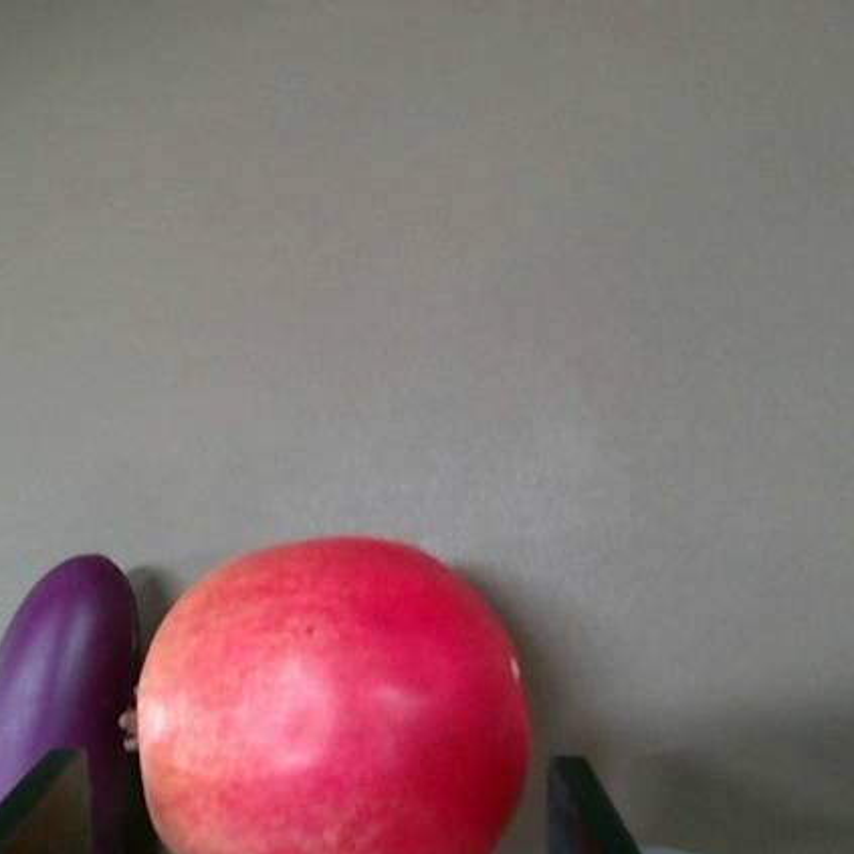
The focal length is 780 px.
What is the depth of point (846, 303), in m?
0.182
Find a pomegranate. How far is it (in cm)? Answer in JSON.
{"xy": [334, 715], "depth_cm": 13.5}
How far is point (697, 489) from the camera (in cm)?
18.5
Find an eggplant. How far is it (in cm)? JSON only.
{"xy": [63, 671], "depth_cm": 19.0}
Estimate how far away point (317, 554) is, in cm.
15.8
